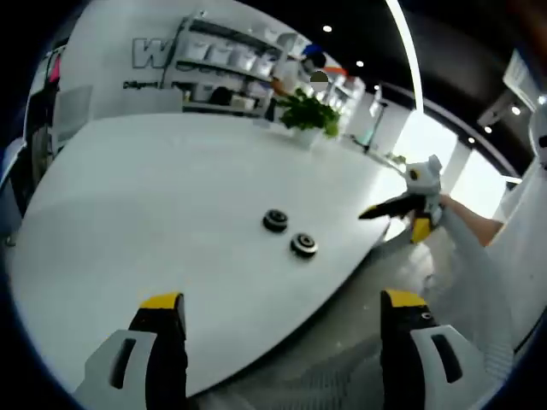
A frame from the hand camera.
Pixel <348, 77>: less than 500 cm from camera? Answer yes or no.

yes

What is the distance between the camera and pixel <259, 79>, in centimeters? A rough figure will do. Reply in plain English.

Somewhere near 212 cm.

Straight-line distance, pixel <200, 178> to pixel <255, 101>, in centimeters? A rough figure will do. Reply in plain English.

The distance is about 287 cm.

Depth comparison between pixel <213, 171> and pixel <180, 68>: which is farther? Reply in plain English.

My answer is pixel <180, 68>.

